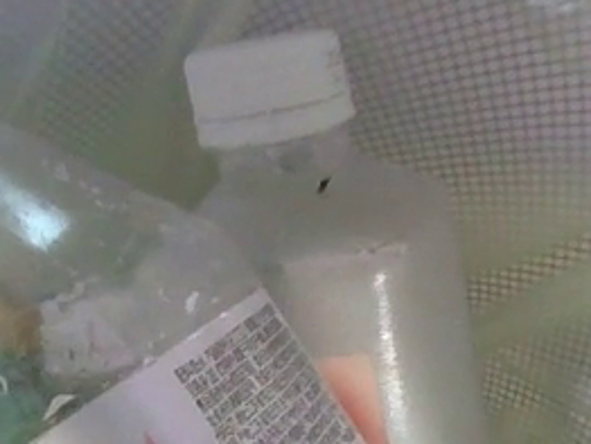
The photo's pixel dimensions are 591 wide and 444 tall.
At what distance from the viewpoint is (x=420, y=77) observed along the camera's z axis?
18.9 centimetres

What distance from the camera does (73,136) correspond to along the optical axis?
0.209m

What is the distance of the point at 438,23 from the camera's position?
0.588 feet

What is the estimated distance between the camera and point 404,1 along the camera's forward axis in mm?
178

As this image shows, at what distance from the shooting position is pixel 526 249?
0.203 m

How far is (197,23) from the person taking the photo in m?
0.191

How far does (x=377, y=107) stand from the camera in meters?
0.198

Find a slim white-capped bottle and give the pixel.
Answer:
[368,359]

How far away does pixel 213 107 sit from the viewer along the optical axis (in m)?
0.174
